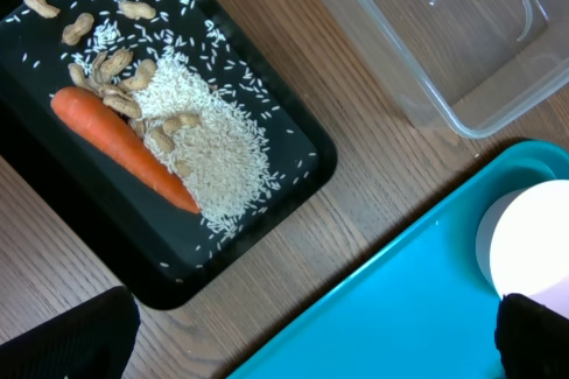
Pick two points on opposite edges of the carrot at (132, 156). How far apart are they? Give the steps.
Physical size ≈ 13.5 cm
Opposite edges: (58, 91), (197, 212)
Size in the image = √((197 − 58)² + (212 − 91)²) = 184 px
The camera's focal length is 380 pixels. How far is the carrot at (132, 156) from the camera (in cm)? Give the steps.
Depth = focal length × physical size ÷ size in the image = 380 × 13.5 ÷ 184 = 27.9 cm
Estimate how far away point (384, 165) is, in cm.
33.2
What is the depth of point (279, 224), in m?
0.311
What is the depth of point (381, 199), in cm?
33.3
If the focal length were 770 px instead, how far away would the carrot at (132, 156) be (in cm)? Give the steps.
Depth = focal length × physical size ÷ size in the image = 770 × 13.5 ÷ 184 = 56.5 cm
